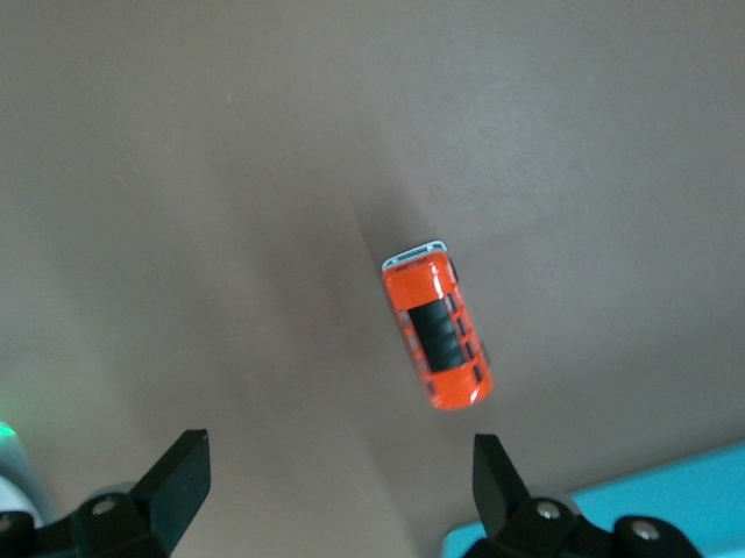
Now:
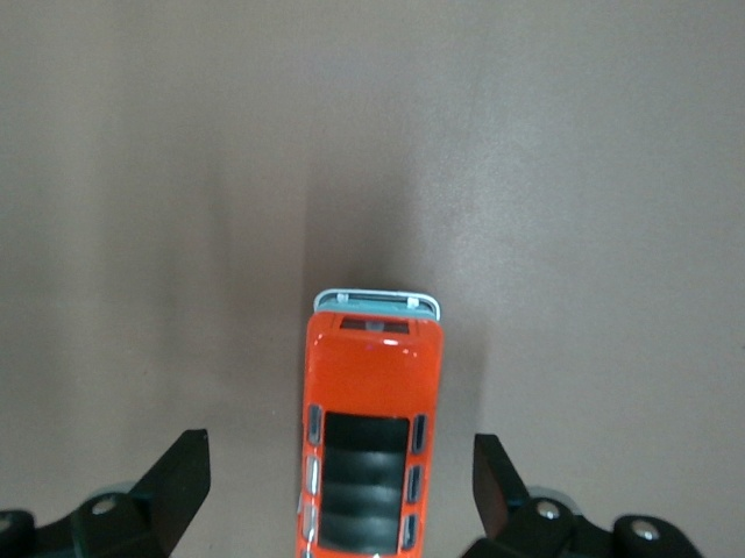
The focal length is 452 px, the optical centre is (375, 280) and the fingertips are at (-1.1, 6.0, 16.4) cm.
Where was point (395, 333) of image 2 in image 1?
[422, 263]
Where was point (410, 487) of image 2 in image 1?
[459, 329]
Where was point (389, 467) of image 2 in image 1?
[446, 324]
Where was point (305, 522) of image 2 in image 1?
[420, 366]
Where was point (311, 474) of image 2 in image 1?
[413, 342]
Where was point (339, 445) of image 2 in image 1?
[419, 323]
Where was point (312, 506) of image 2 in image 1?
[421, 357]
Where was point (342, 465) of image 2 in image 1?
[425, 331]
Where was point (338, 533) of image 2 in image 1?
[437, 365]
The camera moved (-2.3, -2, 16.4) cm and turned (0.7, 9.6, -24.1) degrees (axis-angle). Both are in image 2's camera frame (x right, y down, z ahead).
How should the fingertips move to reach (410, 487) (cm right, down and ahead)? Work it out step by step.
Same point in image 1: (459, 329)
Lens distortion: small
With the camera's turn undone = (459, 329) rotated by (-0.7, -9.6, 24.1) degrees = (357, 348)
Disparity in y = 348 − 487 = -139 px
Pixels from centre = 348 − 280 = 68 px
Depth = (focal length × move down − pixels from centre × move ahead) / disparity = (452 × (-2) − 68 × 16.4) / (-139) = (-904 − 1115.2) / (-139) = -2019.2 / (-139) = 14.5 cm
Right of the camera = (x − centre x) × depth / focal length = (410 − 375) × 14.5 / 452 = 1.1 cm
Down from the camera = (y − centre y) × depth / focal length = (487 − 280) × 14.5 / 452 = 6.6 cm
Offset = (right, down, depth) − fingertips = (1.1, 6.6, 14.5) − (-1.1, 6.0, 16.4) = (2.2, 0.6, -1.9) cm
Between the fingers? maybe
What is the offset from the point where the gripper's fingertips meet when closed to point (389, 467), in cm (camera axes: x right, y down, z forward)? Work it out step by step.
Same point in image 1: (446, 324)
Lens distortion: small
With the camera's turn undone = (446, 324) rotated by (-0.7, -9.6, 24.1) degrees = (347, 338)
Disparity in y = 338 − 467 = -129 px
Pixels from centre = 338 − 280 = 58 px
Depth = (focal length × move down − pixels from centre × move ahead) / disparity = (452 × (-2) − 58 × 16.4) / (-129) = (-904 − 951.2) / (-129) = -1855.2 / (-129) = 14.4 cm
Right of the camera = (x − centre x) × depth / focal length = (389 − 375) × 14.4 / 452 = 0.4 cm
Down from the camera = (y − centre y) × depth / focal length = (467 − 280) × 14.4 / 452 = 6.0 cm
Offset = (right, down, depth) − fingertips = (0.4, 6.0, 14.4) − (-1.1, 6.0, 16.4) = (1.5, 0.0, -2.0) cm
Between the fingers? yes
